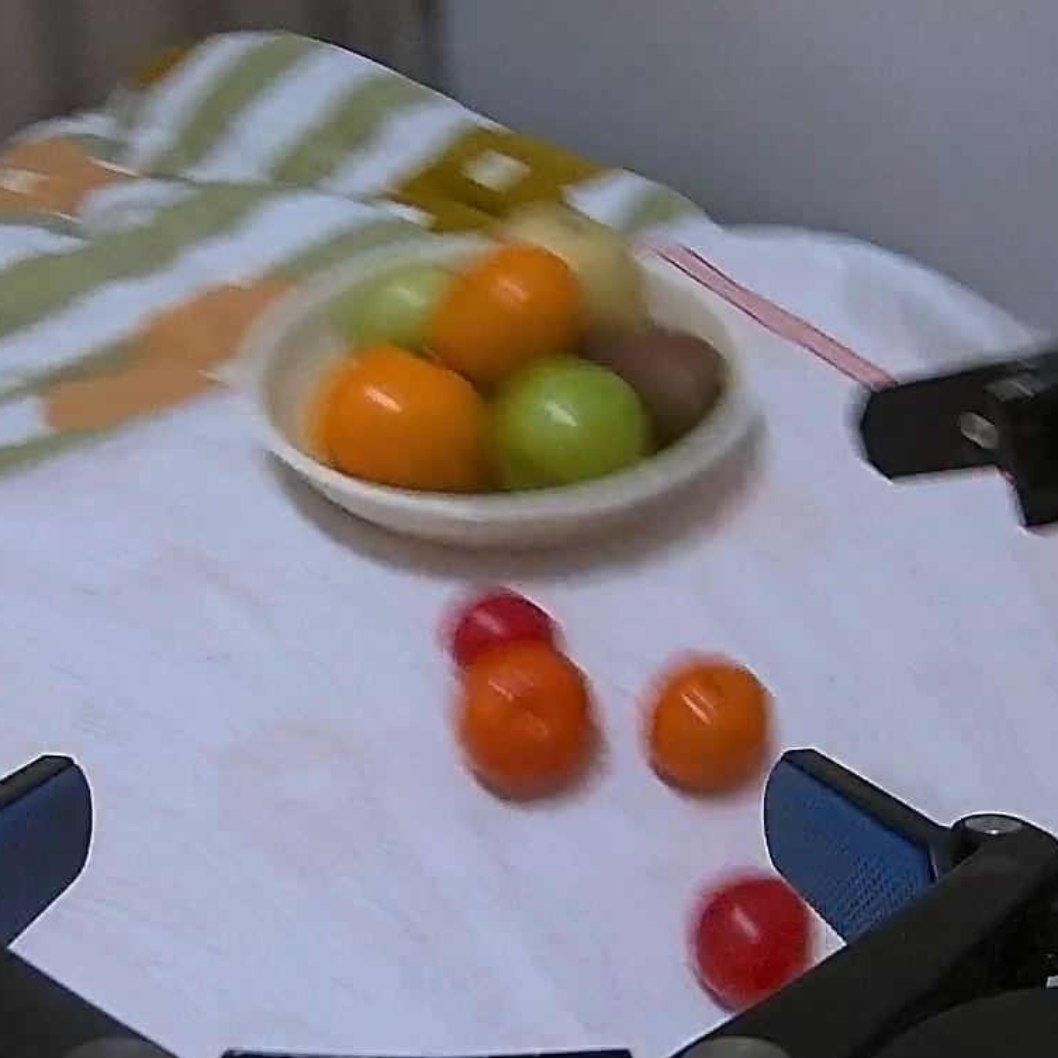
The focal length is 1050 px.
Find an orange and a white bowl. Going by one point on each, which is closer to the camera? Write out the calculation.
Orange: at (510, 313), depth ≈ 35.7 cm
White bowl: at (290, 352), depth ≈ 42.6 cm
Comparison: 35.7 < 42.6
Answer: orange
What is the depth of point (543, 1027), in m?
0.232
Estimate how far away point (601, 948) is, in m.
0.247
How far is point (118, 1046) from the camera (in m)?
0.063
